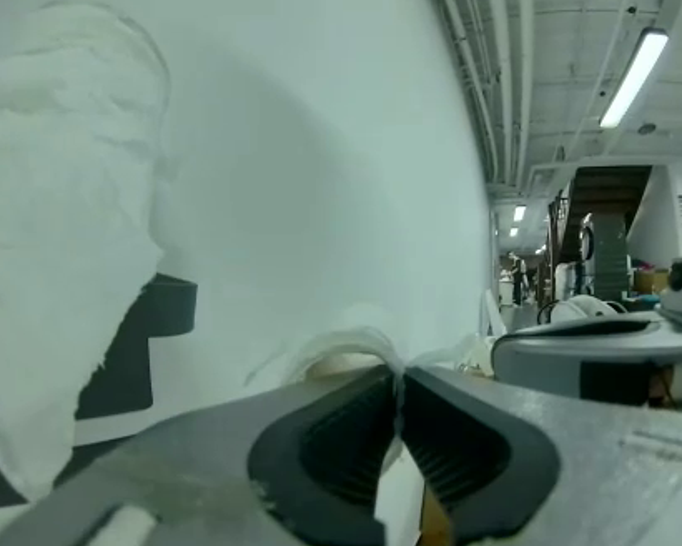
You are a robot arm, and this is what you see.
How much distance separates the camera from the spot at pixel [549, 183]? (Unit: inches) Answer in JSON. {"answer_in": 108.6}
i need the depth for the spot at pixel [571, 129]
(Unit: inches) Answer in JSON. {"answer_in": 69.6}
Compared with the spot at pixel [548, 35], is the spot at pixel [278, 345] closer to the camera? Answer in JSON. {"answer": true}
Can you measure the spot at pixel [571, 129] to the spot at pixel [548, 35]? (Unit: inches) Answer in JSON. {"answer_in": 52.9}
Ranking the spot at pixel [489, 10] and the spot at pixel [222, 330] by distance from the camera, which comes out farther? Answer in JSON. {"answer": "spot at pixel [489, 10]"}
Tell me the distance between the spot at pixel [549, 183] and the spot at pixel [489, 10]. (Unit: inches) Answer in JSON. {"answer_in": 117.5}
